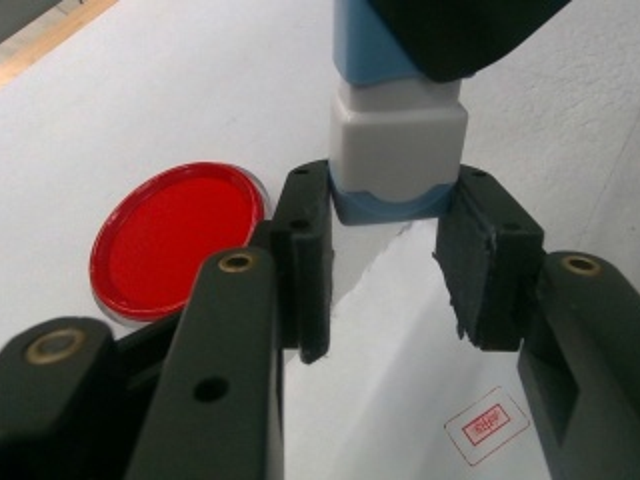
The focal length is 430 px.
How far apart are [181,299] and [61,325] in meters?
0.099

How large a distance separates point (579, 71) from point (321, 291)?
0.588ft

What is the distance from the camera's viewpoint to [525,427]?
11.9cm

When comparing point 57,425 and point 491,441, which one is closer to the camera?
point 57,425

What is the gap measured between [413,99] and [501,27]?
26mm

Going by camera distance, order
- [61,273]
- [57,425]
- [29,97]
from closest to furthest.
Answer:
[57,425]
[61,273]
[29,97]

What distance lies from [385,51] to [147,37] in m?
0.289

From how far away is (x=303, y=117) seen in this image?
0.221 meters

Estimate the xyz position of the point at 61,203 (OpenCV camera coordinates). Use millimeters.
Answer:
(-134, -19, 235)

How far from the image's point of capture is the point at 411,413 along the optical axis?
0.428 feet

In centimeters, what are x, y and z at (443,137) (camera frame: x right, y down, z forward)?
(2.8, -2.3, 9.5)

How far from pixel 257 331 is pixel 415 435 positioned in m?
0.087

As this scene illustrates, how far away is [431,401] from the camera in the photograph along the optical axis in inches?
5.15

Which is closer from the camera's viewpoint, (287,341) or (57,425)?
(57,425)

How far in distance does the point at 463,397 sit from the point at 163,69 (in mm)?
264

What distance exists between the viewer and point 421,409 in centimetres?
13.0

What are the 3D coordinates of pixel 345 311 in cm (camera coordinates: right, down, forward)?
(0.9, 2.5, 15.5)

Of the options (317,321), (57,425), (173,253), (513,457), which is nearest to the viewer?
(57,425)

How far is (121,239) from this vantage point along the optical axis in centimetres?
19.0

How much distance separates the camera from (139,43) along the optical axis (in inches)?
12.32

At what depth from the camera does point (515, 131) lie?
179mm

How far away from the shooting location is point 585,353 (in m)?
0.058

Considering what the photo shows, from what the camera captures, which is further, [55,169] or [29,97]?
[29,97]
